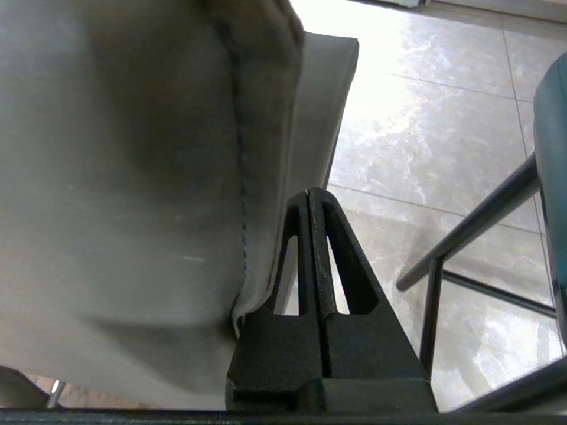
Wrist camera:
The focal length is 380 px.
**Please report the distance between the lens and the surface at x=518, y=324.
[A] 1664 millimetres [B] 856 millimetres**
B

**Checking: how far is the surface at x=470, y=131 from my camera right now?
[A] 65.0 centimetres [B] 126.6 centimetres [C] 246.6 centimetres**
B

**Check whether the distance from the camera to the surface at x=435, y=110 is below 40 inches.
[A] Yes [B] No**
B

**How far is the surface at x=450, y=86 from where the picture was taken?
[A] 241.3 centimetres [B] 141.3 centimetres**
B

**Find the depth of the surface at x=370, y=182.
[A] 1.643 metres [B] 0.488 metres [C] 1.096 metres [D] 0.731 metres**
C

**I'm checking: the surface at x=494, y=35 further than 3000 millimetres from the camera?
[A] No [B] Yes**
A

